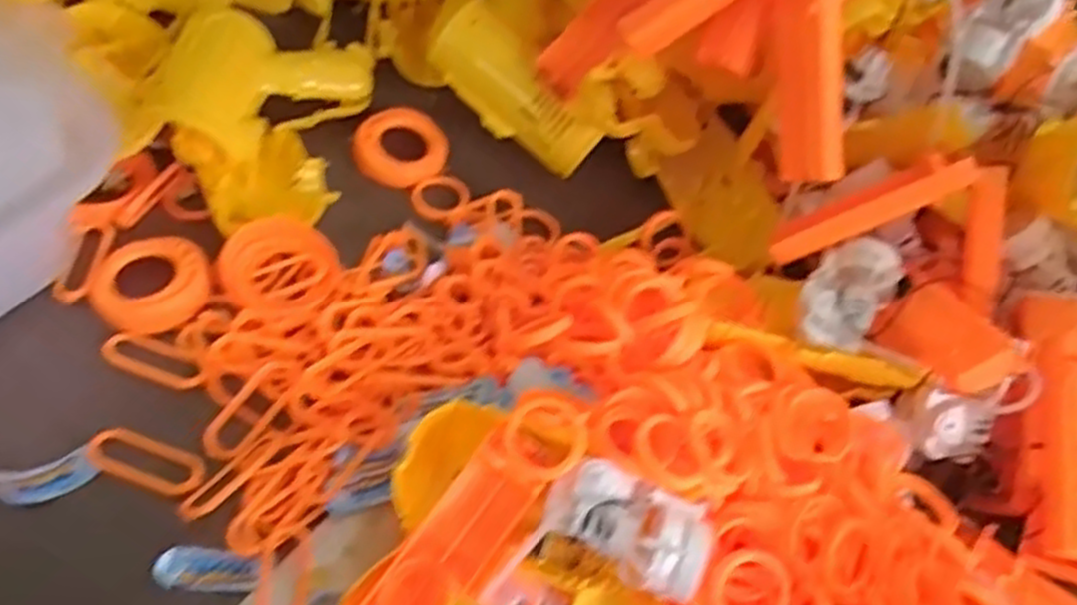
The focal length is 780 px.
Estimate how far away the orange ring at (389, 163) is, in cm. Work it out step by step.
Edge pixels: (351, 147), (448, 147)
True size ≈ 6.3 cm
Size in pixels = 448 − 351 = 97 px
Distance = focal length × true size / size in pixels = 780 × 6.3 / 97 = 50.7 cm
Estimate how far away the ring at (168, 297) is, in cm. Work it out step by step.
Edge pixels: (89, 288), (211, 288)
True size ≈ 6.5 cm
Size in pixels = 211 − 89 = 122 px
Distance = focal length × true size / size in pixels = 780 × 6.5 / 122 = 41.6 cm
